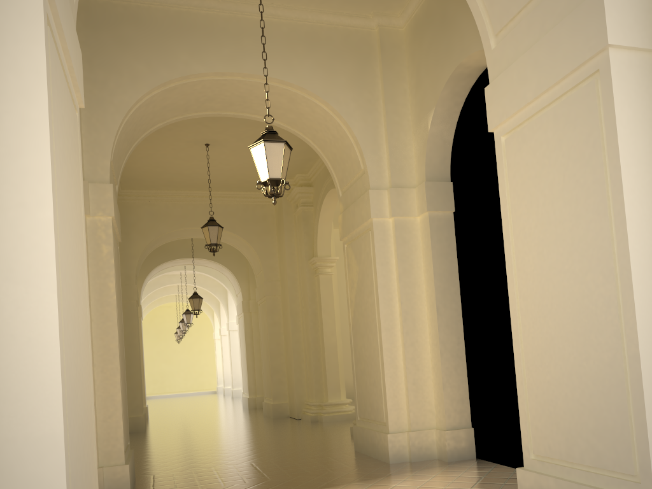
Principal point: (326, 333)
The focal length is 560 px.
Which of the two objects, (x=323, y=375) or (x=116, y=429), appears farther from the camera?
(x=323, y=375)

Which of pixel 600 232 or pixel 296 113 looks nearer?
pixel 600 232

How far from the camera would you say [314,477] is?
24.2 feet

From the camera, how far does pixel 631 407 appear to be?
3.93 metres

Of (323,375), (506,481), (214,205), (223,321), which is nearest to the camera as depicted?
(506,481)

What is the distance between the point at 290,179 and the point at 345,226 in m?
6.65

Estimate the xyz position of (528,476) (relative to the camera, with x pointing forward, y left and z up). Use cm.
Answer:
(495, -180, -127)

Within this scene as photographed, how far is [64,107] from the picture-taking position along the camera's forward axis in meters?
3.42

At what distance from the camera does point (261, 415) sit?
1748 cm

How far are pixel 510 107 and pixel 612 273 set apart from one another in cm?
188

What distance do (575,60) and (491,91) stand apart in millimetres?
1103

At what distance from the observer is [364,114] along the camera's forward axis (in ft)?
27.2

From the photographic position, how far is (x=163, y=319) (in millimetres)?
41148

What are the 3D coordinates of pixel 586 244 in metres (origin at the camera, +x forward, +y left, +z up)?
(4.21, -1.97, 0.67)

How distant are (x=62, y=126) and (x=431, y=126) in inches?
227

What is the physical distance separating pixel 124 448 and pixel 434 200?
17.8ft

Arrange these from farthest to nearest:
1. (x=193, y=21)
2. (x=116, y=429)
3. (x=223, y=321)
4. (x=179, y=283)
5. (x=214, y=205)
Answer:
1. (x=223, y=321)
2. (x=179, y=283)
3. (x=214, y=205)
4. (x=193, y=21)
5. (x=116, y=429)

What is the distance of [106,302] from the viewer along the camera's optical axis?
7.06 meters

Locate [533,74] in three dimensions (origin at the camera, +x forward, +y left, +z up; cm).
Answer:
(462, -172, 215)

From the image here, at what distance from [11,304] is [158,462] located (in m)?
7.42

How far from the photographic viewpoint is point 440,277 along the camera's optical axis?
26.3 feet

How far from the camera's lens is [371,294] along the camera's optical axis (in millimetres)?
8413
